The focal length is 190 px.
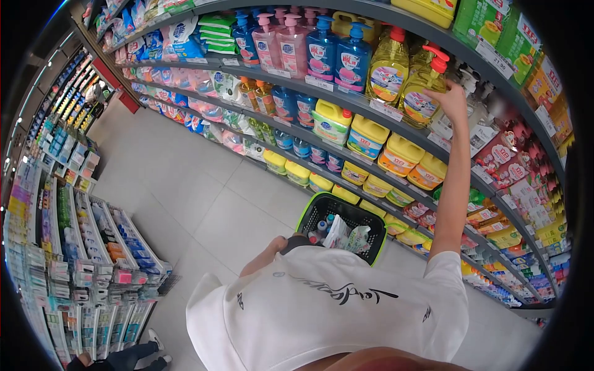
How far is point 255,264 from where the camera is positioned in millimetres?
547

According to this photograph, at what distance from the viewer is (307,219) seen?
1.231 m

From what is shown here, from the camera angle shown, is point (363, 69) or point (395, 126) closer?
point (363, 69)

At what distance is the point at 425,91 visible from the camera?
1.006 ft

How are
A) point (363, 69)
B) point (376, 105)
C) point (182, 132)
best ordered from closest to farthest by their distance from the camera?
point (363, 69), point (376, 105), point (182, 132)

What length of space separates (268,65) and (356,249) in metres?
1.108

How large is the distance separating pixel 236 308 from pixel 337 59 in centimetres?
61.0

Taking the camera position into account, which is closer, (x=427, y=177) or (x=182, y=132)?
(x=427, y=177)

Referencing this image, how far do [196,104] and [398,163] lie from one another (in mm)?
1524

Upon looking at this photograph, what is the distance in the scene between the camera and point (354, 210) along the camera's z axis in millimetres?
1289

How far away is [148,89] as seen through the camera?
170.2 centimetres

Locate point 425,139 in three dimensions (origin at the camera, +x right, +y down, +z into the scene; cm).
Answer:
(40.3, -14.9, 44.3)

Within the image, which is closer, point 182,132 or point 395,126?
point 395,126

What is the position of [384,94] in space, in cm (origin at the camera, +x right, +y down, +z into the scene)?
(27.1, -27.5, 44.3)

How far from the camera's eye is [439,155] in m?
0.446

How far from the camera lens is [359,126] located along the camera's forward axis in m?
0.658

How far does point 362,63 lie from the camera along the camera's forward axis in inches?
15.67

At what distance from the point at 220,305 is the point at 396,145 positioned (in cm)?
69.7

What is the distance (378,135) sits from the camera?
2.067 ft

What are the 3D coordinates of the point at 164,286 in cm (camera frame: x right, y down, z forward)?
(-128.0, 99.3, 145.0)

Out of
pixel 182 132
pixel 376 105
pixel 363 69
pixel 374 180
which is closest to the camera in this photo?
pixel 363 69

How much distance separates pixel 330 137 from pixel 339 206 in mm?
636

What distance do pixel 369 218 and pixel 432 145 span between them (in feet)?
2.657
